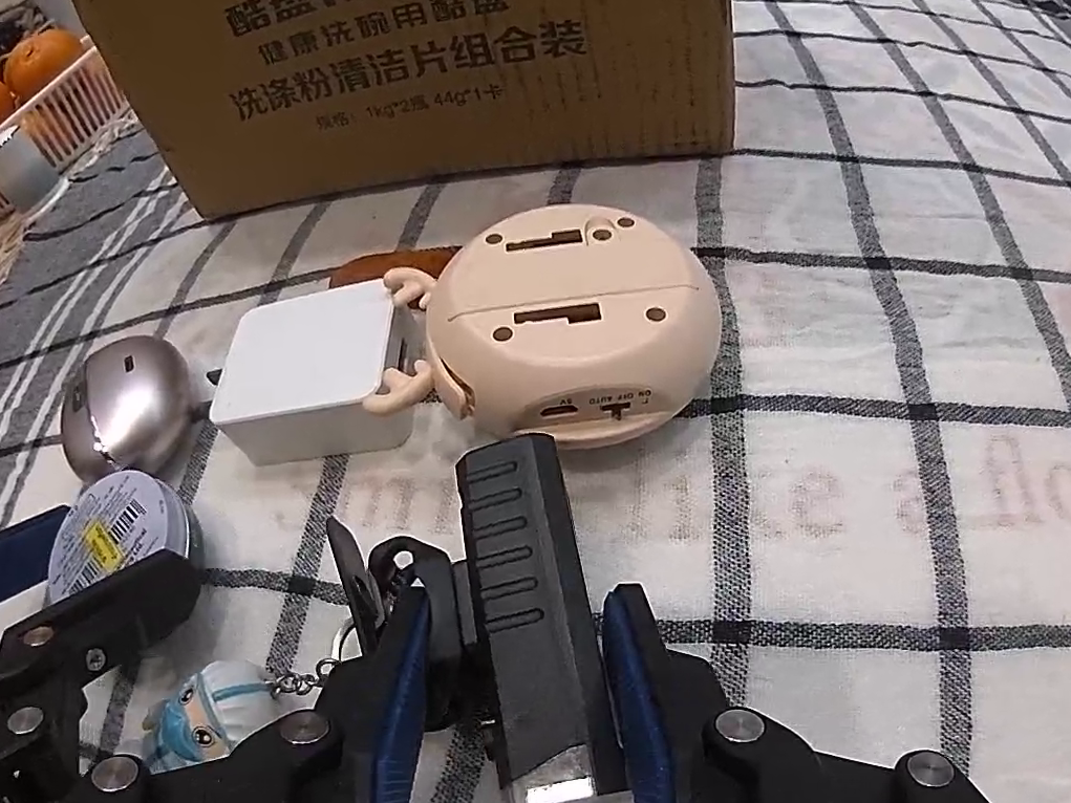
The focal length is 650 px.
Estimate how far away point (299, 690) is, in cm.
13.9
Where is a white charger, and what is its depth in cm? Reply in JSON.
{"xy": [324, 372], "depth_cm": 16.1}
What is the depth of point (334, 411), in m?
0.157
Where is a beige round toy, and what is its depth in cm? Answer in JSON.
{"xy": [574, 325], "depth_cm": 13.5}
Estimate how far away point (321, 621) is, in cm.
14.8
